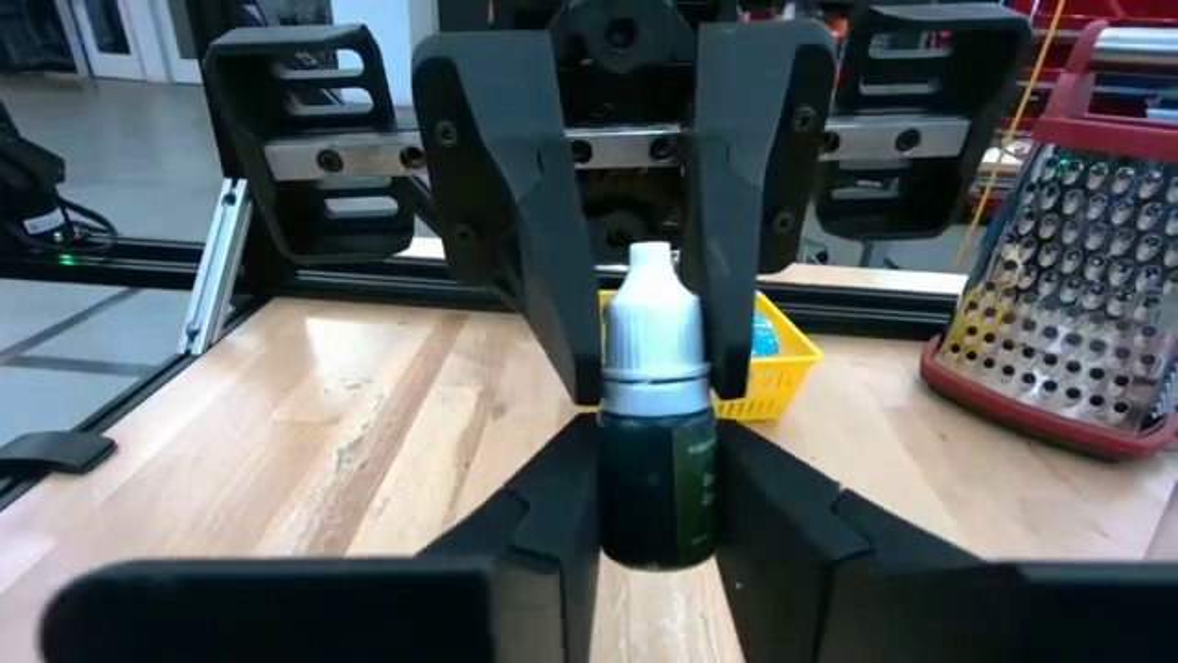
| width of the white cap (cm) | 1.4 |
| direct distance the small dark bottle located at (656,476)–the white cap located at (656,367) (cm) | 1.6 |
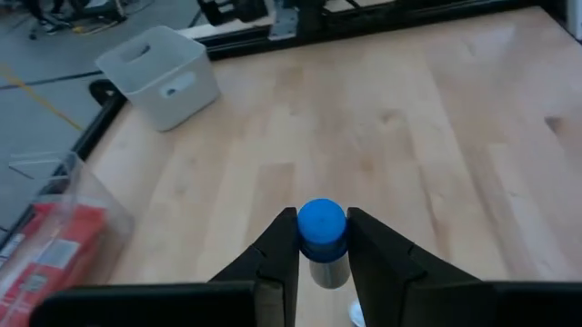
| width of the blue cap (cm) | 1.5 |
